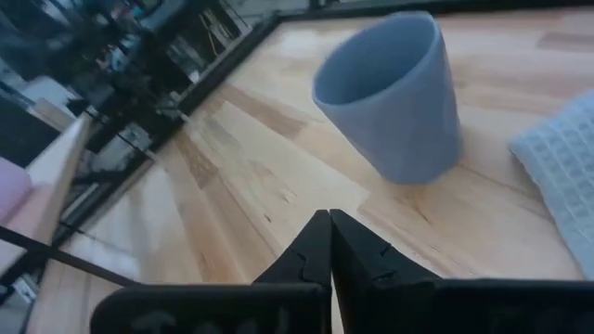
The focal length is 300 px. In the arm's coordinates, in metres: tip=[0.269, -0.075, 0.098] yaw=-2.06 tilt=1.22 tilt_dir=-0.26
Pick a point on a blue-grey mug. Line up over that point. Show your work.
Blue-grey mug: at (394, 93)
Where the gripper would land: (418, 317)
Error right in the picture ~ 0.038 m (measured parallel to the ground, though from here the point appears left of the landing spot)
Error up in the picture ~ 0.082 m
Picture right, in the arm's axes = (cos(yaw), sin(yaw)) = (cos(-2.06), sin(-2.06)) = (-0.470, -0.883)
Picture up, in the arm's axes = (-sin(yaw), cos(yaw)) = (0.883, -0.470)
Move = error right * picture right + error up * picture up = 0.038 * (-0.470, -0.883) + 0.082 * (0.883, -0.470) = (0.055, -0.072) m
Goal = tip + move = (0.269, -0.075) + (0.055, -0.072) = (0.324, -0.147) m
Distance to move = sqrt(0.055**2 + (-0.072)**2) = 0.091 m
Already lined up (within 0.02 m)? 0.091 >= 0.02, so no
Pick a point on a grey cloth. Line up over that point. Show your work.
Grey cloth: at (557, 159)
Where the gripper would land: (418, 317)
Error right in the picture ~ 0.101 m
Error up in the picture ~ 0.057 m
Picture right, in the arm's axes = (cos(yaw), sin(yaw)) = (cos(-2.06), sin(-2.06)) = (-0.470, -0.883)
Picture up, in the arm's axes = (-sin(yaw), cos(yaw)) = (0.883, -0.470)
Move = error right * picture right + error up * picture up = 0.101 * (-0.470, -0.883) + 0.057 * (0.883, -0.470) = (0.003, -0.116) m
Goal = tip + move = (0.269, -0.075) + (0.003, -0.116) = (0.272, -0.191) m
Distance to move = sqrt(0.003**2 + (-0.116)**2) = 0.116 m
Already lined up (within 0.02 m)? 0.116 >= 0.02, so no
